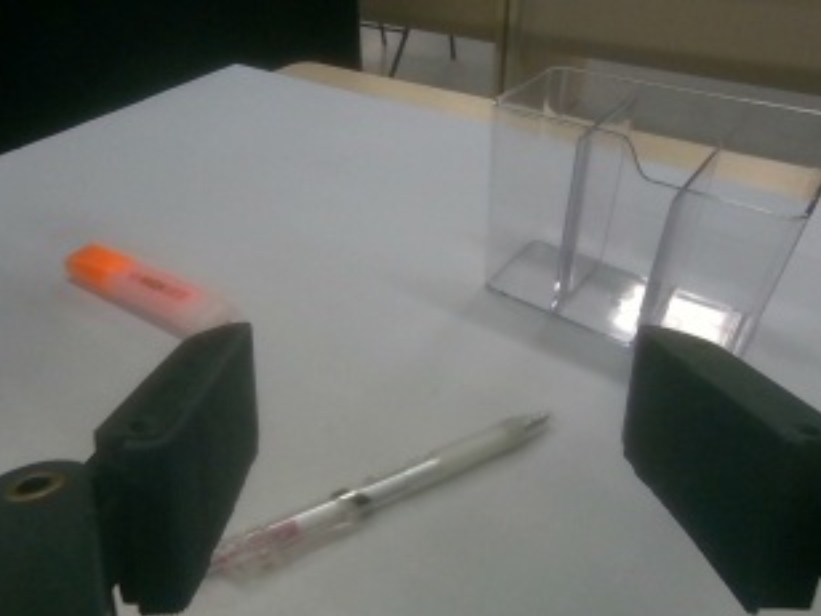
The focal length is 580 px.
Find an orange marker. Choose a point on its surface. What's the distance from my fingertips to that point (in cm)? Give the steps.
Where the fingertips would meet: pixel (434, 354), depth ≈ 11.2 cm
Orange marker: pixel (182, 308), depth ≈ 30.1 cm
Ahead = object depth − fingertip depth = 30.1 − 11.2 = 18.9 cm
Right of the fingertips ≈ -11.5 cm
Down from the fingertips ≈ -1.3 cm
Straight-line distance = √(ahead² + right² + down²) = √(18.9² + (-11.5)² + (-1.3)²) = 22.2 cm
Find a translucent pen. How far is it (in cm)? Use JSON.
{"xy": [257, 550], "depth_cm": 21.0}
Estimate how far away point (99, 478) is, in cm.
6.5
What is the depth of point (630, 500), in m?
0.217
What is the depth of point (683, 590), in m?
0.191
